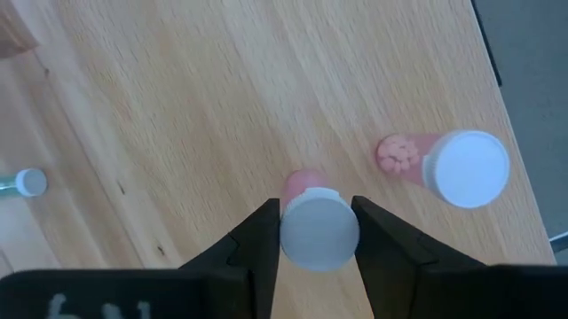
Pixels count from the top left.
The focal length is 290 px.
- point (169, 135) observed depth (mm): 148
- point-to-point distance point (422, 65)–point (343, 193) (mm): 80
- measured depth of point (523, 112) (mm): 1096
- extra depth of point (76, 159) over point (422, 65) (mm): 136
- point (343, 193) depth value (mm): 158
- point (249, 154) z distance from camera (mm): 152
